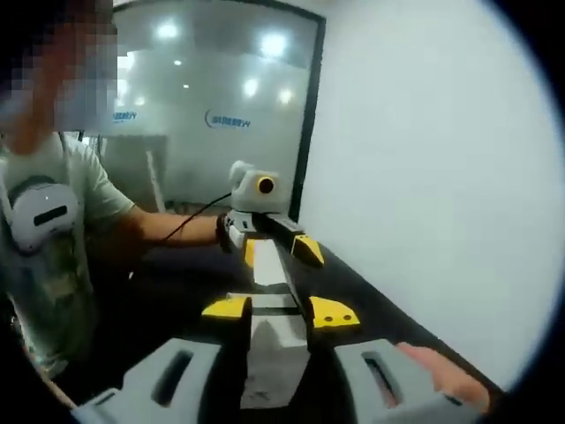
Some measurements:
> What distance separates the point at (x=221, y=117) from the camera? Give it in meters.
0.820 m
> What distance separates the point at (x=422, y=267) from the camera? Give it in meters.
0.359 m
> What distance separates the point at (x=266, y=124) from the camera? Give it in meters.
0.902 m
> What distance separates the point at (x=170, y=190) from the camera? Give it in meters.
0.843 m
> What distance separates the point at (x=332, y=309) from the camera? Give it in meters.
0.090 m
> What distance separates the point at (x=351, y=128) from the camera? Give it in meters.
0.646 m
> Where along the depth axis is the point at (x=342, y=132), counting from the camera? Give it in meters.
0.706 m
